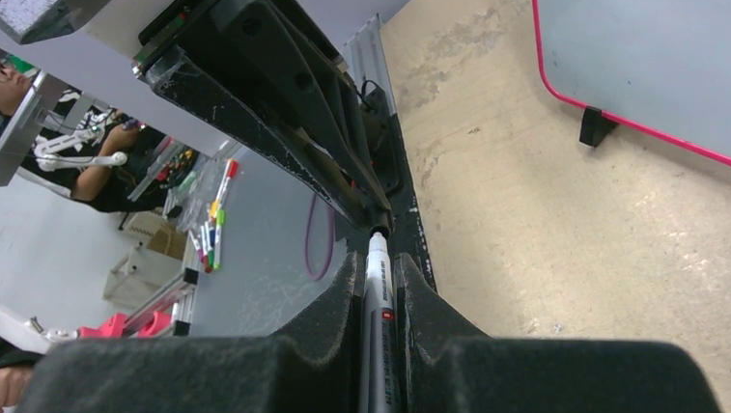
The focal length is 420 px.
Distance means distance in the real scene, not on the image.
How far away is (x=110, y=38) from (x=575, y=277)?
0.323m

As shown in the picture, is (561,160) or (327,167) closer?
(327,167)

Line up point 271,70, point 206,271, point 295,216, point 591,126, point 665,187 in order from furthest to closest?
1. point 206,271
2. point 295,216
3. point 591,126
4. point 665,187
5. point 271,70

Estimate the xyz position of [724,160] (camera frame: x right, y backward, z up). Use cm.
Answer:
(22.8, -25.3, 2.9)

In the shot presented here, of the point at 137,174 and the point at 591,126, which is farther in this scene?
the point at 137,174

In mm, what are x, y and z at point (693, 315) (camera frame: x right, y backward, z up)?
(207, -251, -69)

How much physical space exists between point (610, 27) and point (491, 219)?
0.183 m

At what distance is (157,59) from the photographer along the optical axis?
0.177 metres

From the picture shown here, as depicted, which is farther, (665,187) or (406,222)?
(406,222)

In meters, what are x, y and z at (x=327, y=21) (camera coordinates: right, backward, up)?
(-0.065, -0.744, 0.323)

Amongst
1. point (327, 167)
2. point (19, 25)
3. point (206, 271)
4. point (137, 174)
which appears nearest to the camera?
point (19, 25)

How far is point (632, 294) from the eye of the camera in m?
0.280

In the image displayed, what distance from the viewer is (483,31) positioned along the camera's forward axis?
0.520 metres

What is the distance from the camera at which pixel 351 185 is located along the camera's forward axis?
0.755 ft

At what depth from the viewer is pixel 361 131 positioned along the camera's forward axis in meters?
0.247

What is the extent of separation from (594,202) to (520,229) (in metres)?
0.065

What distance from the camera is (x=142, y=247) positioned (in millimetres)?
2462

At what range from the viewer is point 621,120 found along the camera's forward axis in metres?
0.313

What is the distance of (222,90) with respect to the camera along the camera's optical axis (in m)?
0.184

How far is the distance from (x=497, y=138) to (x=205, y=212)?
2.173 feet

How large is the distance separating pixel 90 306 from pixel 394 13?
2583mm

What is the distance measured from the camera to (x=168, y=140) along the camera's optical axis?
5.287ft

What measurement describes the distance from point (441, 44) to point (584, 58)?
0.286m
